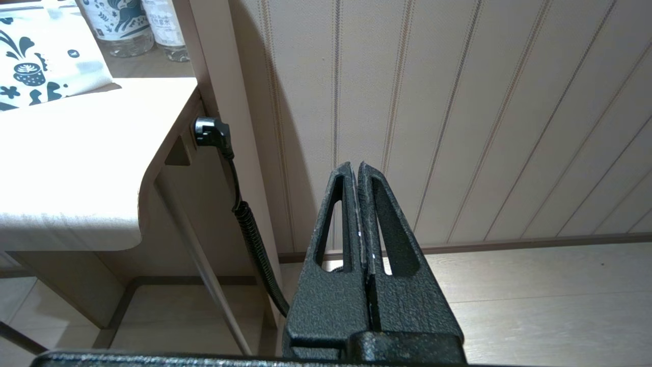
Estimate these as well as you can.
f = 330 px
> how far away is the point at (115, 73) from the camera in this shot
42.2 cm
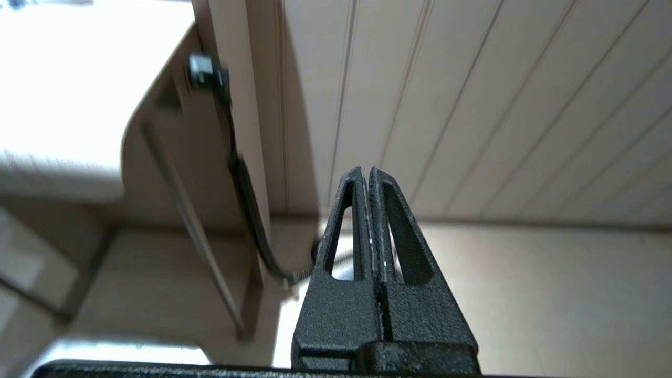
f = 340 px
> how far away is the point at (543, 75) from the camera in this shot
68.9 cm
